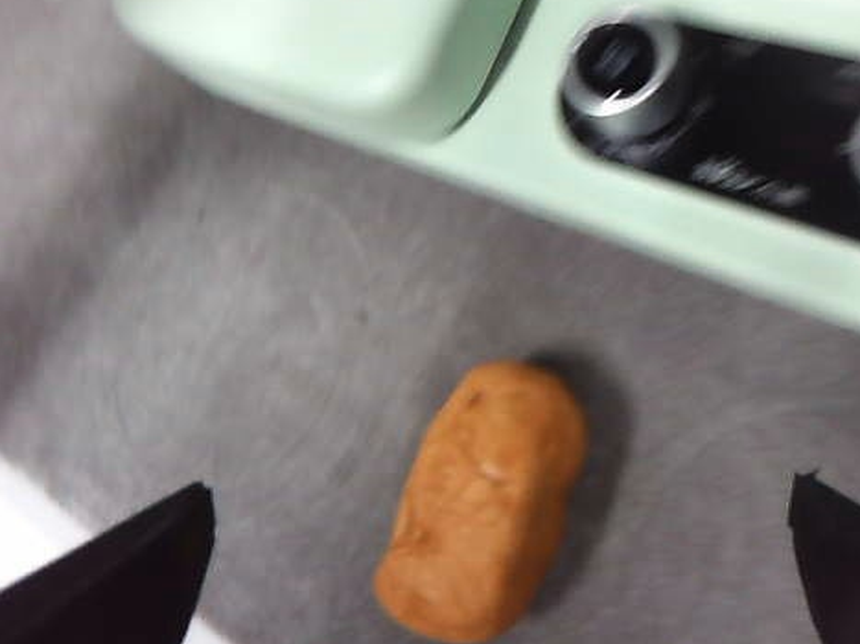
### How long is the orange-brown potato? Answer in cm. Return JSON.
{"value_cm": 9.0}

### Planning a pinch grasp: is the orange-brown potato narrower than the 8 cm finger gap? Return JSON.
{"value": true}

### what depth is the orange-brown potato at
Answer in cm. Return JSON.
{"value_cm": 25.6}

